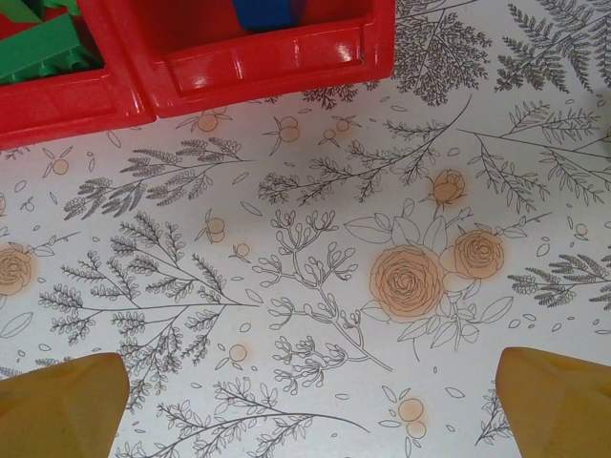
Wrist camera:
<question>Estimate the left/right move needed to align the gripper with the green block near [50, 50]. Reply in plain English.</question>
<answer>Looks like 13 centimetres to the left.</answer>
<question>Would the hand remain short of the blue block near [258, 14] following a 26 centimetres forward move along its axis? True or false?</question>
<answer>False</answer>
<question>Exercise: find the lateral displacement from the fingertips to the blue block near [258, 14]. Reply in plain English.</question>
<answer>About 3 centimetres to the left.</answer>
<question>After going 33 centimetres forward, am I still short of the green block near [50, 50]? True or false?</question>
<answer>False</answer>
<question>Using the camera on my hand, how far up or down is the green block near [50, 50] from where I point? Reply in plain English.</question>
<answer>A correction of 7 centimetres up.</answer>
